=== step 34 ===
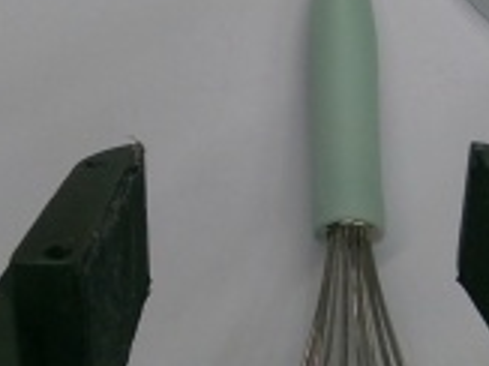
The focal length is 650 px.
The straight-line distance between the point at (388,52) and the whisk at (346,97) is 1.9 inches.
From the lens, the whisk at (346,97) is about 8.2 inches away.
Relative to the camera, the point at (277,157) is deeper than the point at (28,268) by 6.1 inches.
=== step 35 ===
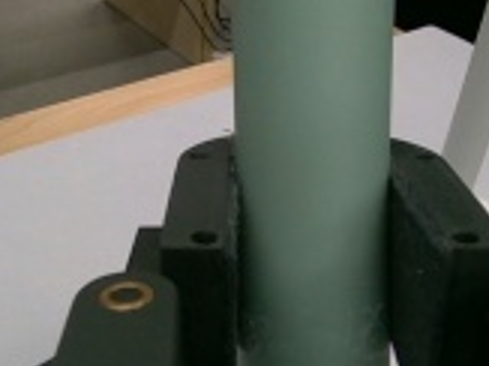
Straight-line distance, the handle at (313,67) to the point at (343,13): 0.3 inches.
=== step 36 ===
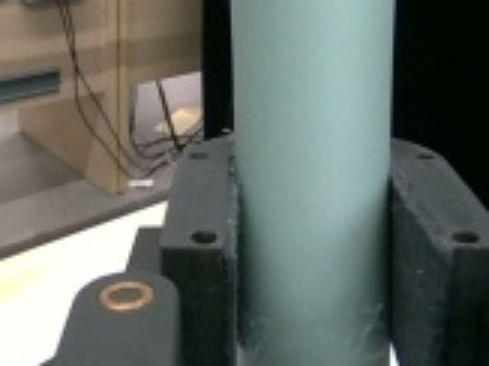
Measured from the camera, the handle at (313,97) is 3.5 inches away.
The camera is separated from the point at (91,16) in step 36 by 66.9 inches.
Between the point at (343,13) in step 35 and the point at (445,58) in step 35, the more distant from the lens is the point at (445,58) in step 35.
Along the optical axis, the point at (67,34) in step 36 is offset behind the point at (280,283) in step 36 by 62.0 inches.
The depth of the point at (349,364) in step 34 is 7.3 inches.
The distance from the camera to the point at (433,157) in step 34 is 8.8 inches.
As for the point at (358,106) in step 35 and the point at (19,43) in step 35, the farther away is the point at (19,43) in step 35.
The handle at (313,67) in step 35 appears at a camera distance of 3.5 inches.
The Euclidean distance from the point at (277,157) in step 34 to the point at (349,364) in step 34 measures 2.9 inches.
